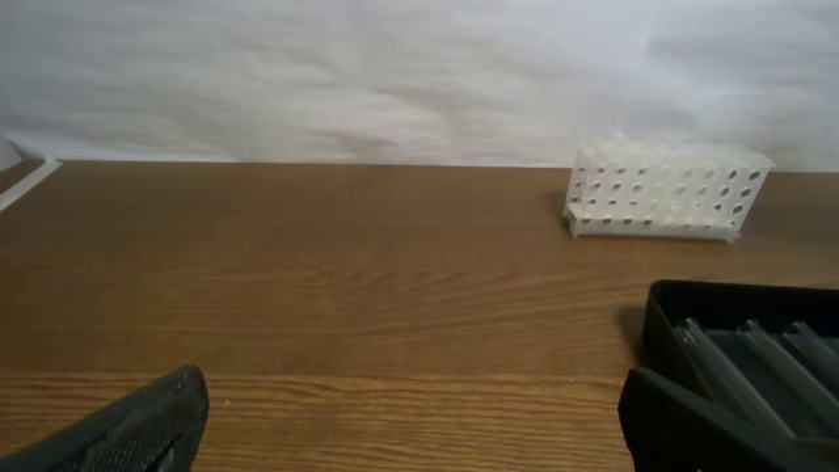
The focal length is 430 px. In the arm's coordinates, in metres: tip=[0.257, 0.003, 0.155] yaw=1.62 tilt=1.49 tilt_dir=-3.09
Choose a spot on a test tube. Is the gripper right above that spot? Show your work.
Test tube: at (715, 365)
Where the gripper would land: below the picture
Offset right in the picture ≈ 0.214 m
Offset up in the picture ≈ 0.165 m
Picture right, in the arm's axes = (cos(yaw), sin(yaw)) = (cos(1.62), sin(1.62)) = (-0.049, 0.999)
Picture up, in the arm's axes = (-sin(yaw), cos(yaw)) = (-0.999, -0.049)
Move = offset right × picture right + offset up × picture up = 0.214 × (-0.049, 0.999) + 0.165 × (-0.999, -0.049) = (-0.175, 0.206) m
Target = tip + move = (0.257, 0.003) + (-0.175, 0.206) = (0.082, 0.209) m
Length of the move = √((-0.175)² + 0.206²) = 0.270 m
Lined up (within 0.02 m)? 0.270 ≥ 0.02, so no
